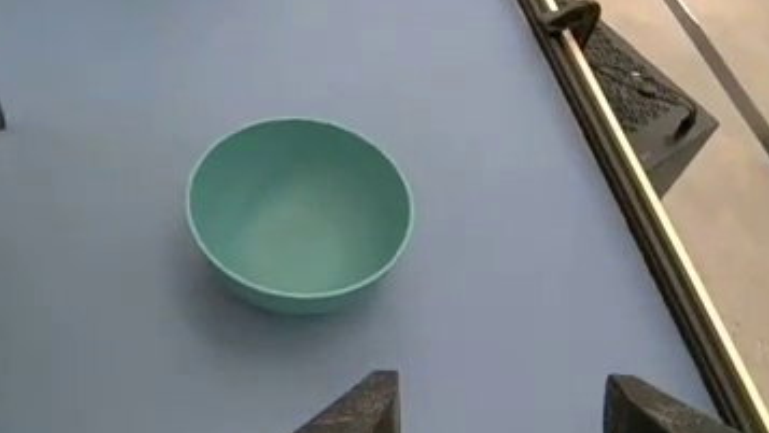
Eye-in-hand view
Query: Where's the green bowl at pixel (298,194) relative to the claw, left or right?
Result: Left
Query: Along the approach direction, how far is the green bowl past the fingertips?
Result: Roughly 16.5 inches
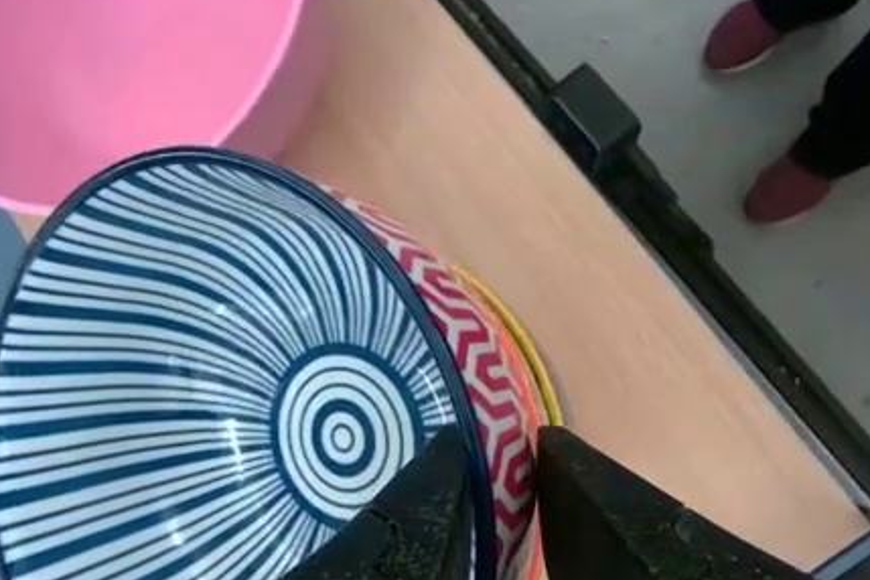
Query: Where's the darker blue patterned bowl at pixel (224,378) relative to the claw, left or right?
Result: Left
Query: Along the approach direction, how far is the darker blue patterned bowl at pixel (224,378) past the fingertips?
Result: Roughly 1.9 inches
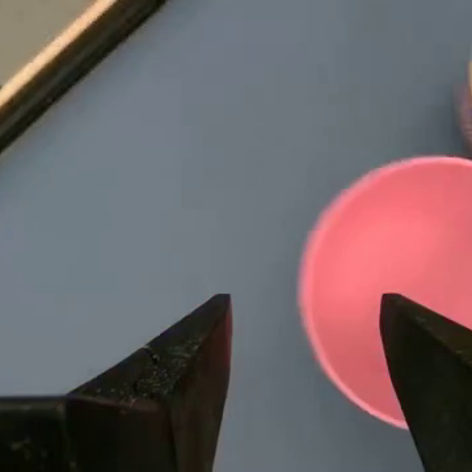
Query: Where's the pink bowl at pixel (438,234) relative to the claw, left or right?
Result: Right
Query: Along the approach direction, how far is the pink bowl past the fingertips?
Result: Roughly 6.5 inches
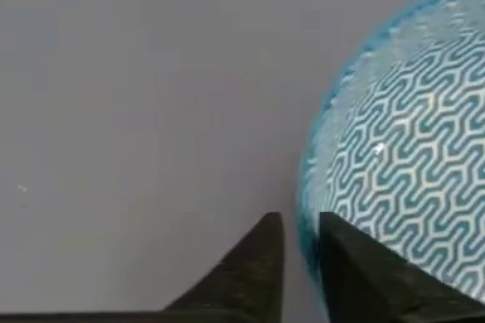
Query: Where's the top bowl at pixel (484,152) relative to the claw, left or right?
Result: Right
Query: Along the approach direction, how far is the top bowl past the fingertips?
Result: Roughly 0.4 inches
